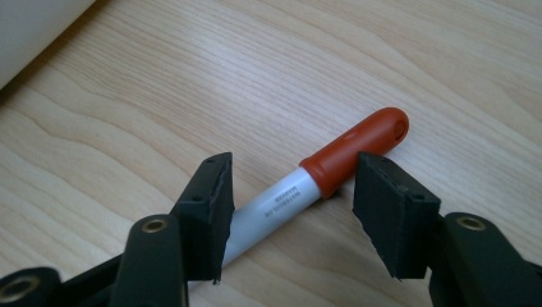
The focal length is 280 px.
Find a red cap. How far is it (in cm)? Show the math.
Position in the image: (375, 136)
Endpoints: (315, 179), (405, 114)
Apparent span = sqrt((405 - 315)^2 + (179 - 114)^2) = 111 px
Physical span: about 3.9 cm
Distance = focal length * physical span / apparent span = 280 * 3.9 / 111 = 9.8 cm
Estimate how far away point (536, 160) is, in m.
0.115
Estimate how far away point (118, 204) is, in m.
0.121
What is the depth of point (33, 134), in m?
0.135
